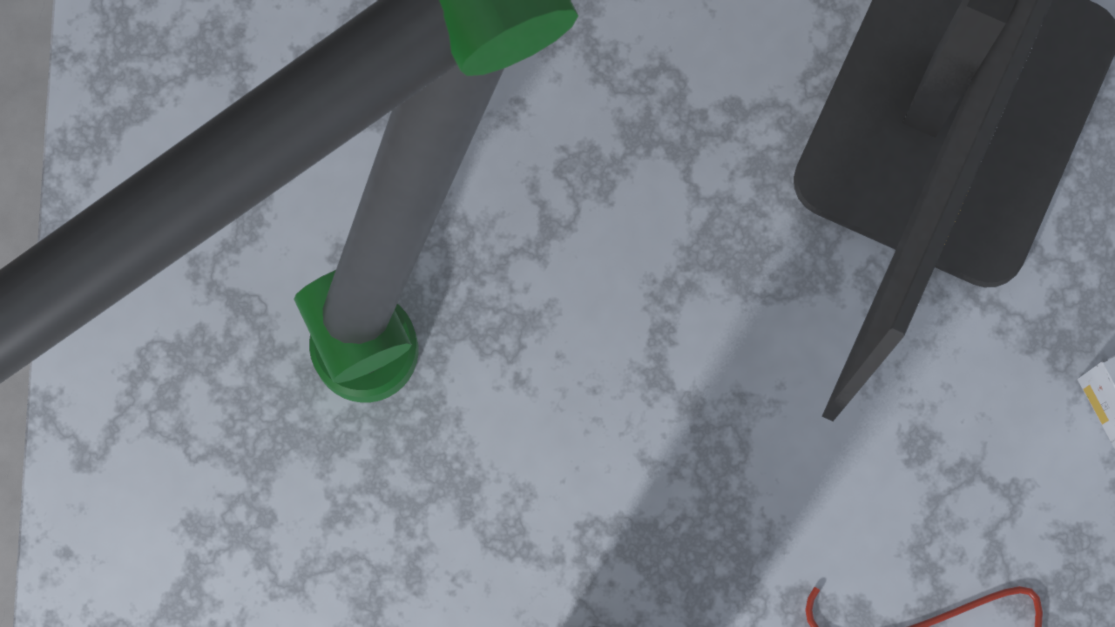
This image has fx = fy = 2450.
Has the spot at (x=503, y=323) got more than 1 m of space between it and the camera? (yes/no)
yes
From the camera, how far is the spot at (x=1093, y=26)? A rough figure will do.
1.7 m
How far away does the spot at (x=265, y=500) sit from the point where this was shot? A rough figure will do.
1.7 m
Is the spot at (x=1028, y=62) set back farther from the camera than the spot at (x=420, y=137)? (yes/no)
yes
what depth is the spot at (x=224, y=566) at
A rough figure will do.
1.7 m
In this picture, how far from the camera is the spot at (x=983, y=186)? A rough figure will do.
1.7 m
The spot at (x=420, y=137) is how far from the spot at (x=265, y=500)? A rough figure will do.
0.6 m
